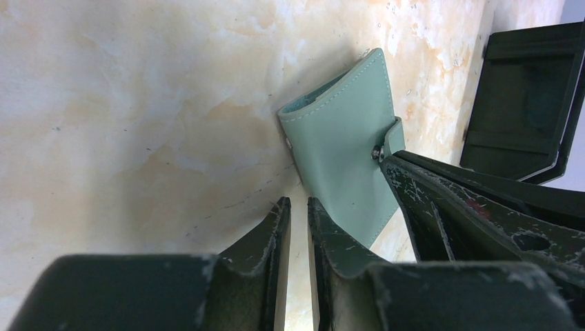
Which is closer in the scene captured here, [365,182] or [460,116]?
[365,182]

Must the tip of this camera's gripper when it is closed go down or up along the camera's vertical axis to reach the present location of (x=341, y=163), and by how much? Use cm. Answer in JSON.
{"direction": "up", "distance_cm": 2.0}

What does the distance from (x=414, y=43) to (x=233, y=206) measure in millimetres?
173

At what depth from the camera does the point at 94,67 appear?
0.088 m

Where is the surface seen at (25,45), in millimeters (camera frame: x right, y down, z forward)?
(-71, -32, 78)

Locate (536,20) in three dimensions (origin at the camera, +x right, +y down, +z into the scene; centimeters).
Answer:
(35.6, -21.6, 43.9)

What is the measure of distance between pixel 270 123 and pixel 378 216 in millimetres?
93

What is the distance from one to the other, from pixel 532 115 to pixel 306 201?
255mm

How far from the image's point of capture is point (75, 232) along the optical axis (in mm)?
93

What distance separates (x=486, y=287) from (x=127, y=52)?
10.8 centimetres

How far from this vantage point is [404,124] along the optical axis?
0.735ft

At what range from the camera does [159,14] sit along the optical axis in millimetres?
98

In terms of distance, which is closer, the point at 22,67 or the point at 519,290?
the point at 519,290

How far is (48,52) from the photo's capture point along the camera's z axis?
0.081 m

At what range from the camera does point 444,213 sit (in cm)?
12.8

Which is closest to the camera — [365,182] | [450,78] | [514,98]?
[365,182]

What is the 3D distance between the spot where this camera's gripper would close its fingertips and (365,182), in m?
0.045

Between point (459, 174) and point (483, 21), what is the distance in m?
0.253

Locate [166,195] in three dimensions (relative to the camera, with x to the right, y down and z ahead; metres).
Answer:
(-0.049, 0.011, 0.111)

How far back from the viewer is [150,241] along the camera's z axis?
0.109 m

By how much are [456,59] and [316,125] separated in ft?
0.671

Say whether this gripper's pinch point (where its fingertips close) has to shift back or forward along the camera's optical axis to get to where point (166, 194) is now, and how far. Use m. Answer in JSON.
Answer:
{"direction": "back", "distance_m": 0.039}

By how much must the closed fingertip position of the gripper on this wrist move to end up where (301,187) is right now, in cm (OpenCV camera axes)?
(0.2, -0.8, 1.0)

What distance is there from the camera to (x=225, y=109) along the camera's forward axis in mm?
121

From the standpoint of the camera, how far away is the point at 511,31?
0.299m

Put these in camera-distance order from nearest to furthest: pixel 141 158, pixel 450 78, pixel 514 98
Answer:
pixel 141 158, pixel 450 78, pixel 514 98

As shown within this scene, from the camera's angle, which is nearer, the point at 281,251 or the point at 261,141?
the point at 281,251
